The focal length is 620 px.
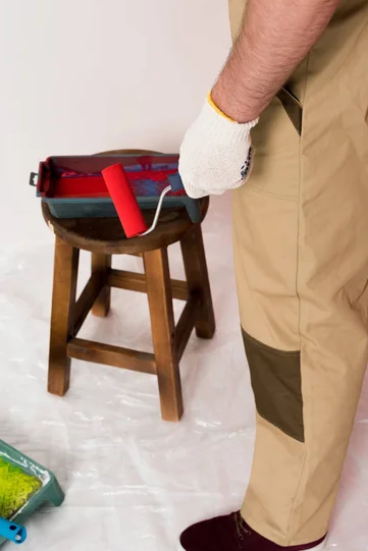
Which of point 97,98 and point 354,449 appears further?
point 97,98

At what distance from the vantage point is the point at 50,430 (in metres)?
1.26

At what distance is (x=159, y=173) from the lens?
1155mm

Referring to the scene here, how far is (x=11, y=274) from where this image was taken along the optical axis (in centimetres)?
161

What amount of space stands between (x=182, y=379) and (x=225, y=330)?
0.18 metres

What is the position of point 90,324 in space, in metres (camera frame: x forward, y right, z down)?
(1.49, -0.23, 0.12)

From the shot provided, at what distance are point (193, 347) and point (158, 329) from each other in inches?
11.7

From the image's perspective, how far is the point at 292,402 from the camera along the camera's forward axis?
34.3 inches

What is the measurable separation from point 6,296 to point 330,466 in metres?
0.93

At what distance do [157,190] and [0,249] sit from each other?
0.71m

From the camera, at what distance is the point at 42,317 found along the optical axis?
1.50 meters

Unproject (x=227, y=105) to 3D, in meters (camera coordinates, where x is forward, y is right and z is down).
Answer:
(0.66, 0.05, -0.18)

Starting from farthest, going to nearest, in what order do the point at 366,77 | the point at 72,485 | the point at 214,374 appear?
the point at 214,374 → the point at 72,485 → the point at 366,77

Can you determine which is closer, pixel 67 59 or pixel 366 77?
pixel 366 77

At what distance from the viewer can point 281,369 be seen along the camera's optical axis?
857 mm

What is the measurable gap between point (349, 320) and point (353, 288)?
0.14 feet

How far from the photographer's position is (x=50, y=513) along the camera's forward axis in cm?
111

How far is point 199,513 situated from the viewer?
43.9 inches

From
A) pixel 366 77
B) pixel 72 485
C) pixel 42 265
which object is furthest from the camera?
pixel 42 265

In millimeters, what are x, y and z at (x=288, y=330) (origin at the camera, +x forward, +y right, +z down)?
(816, 138, 73)

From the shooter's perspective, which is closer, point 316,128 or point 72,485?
point 316,128

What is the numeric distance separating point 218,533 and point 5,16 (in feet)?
3.62

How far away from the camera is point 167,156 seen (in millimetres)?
1158
